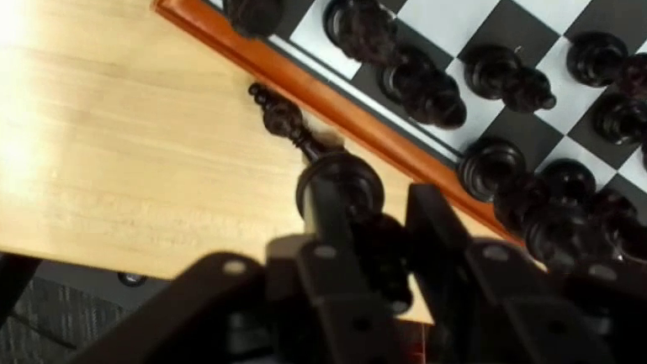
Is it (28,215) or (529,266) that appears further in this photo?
(28,215)

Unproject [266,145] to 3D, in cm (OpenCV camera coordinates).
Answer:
(-3.4, -2.1, 35.7)

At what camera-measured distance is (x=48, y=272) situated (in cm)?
132.8

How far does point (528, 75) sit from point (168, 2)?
0.180 metres

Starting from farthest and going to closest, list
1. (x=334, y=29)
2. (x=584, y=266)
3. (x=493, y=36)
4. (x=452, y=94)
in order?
(x=493, y=36) → (x=334, y=29) → (x=452, y=94) → (x=584, y=266)

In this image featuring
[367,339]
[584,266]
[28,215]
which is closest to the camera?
[367,339]

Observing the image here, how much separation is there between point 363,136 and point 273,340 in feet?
0.769

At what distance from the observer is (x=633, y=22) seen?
334mm

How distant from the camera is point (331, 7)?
12.19 inches

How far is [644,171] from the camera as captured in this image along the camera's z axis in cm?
36.7

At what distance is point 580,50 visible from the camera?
33.1 centimetres

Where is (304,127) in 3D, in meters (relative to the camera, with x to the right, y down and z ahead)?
(-0.011, -0.031, 0.353)

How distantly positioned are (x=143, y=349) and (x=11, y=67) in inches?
11.35

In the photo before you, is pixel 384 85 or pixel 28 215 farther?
pixel 28 215

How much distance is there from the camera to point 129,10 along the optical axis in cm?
32.2

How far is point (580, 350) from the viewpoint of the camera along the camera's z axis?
9.7 centimetres

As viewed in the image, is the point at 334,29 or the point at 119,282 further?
the point at 119,282

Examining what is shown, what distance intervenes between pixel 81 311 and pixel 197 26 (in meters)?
1.338

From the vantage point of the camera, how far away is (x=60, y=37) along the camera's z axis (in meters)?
0.323

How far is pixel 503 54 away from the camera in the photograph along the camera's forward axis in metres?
0.324

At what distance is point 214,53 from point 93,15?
6.8 centimetres

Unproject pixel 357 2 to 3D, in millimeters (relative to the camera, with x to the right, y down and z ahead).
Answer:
(17, -88, 301)

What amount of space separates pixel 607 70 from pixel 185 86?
0.220 meters
